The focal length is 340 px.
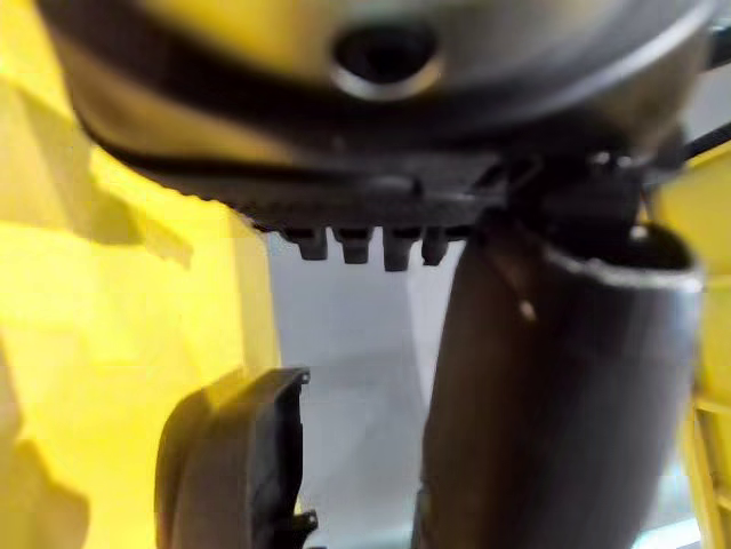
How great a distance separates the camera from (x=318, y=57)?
41 millimetres

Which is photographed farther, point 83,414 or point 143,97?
point 83,414

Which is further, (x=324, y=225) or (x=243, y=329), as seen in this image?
(x=243, y=329)

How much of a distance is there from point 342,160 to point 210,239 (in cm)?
31.3

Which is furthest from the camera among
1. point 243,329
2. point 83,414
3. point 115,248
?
point 243,329

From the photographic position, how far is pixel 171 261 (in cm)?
23.9

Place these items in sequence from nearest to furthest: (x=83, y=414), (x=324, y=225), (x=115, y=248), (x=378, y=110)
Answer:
(x=378, y=110)
(x=324, y=225)
(x=83, y=414)
(x=115, y=248)

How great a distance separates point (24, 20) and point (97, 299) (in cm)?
11.9

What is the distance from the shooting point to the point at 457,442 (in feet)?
0.218

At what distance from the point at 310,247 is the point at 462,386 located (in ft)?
0.266

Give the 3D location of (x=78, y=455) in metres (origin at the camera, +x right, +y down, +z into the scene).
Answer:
(-0.119, 0.064, 0.135)

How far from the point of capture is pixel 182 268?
0.252 meters

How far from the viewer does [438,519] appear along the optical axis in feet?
0.253

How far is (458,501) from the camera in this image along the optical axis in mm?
69

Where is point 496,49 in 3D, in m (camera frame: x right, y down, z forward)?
(0.013, -0.028, 0.040)

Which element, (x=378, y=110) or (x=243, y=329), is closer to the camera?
(x=378, y=110)

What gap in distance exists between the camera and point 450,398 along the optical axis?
0.067 meters

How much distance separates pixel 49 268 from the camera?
13.6 centimetres

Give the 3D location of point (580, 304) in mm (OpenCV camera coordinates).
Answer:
(26, 1, 44)

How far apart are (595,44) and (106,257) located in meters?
0.208

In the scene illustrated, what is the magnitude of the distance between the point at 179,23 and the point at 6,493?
14.7 cm

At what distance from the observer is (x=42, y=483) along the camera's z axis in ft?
0.385

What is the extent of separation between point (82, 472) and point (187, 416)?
0.284 ft
